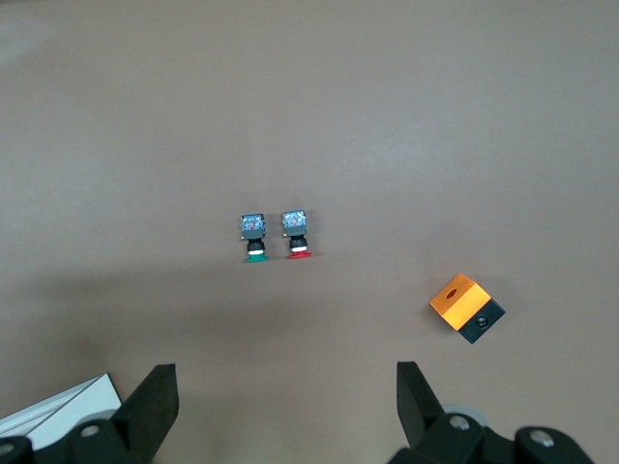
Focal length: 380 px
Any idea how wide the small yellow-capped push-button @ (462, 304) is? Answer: roughly 9.1 centimetres
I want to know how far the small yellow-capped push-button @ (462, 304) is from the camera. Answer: Depth: 55.6 centimetres.
